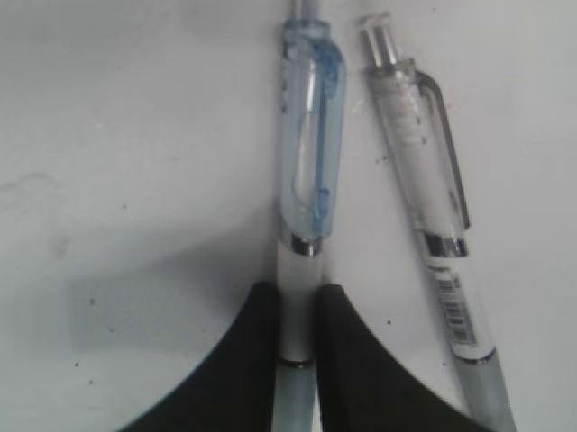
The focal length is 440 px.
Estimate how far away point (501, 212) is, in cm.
12.0
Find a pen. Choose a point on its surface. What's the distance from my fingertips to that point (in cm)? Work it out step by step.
Where the fingertips would meet: pixel (297, 318), depth: about 12.0 cm
Pen: pixel (409, 103), depth: about 10.1 cm
Ahead = object depth - fingertip depth = 10.1 - 12.0 = -1.9 cm
Right of the fingertips: about 2.5 cm
Down from the fingertips: about -5.4 cm
Straight-line distance = sqrt(ahead^2 + right^2 + down^2) = sqrt((-1.9)^2 + 2.5^2 + (-5.4)^2) = 6.2 cm
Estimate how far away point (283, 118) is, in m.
0.103
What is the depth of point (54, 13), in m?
0.092
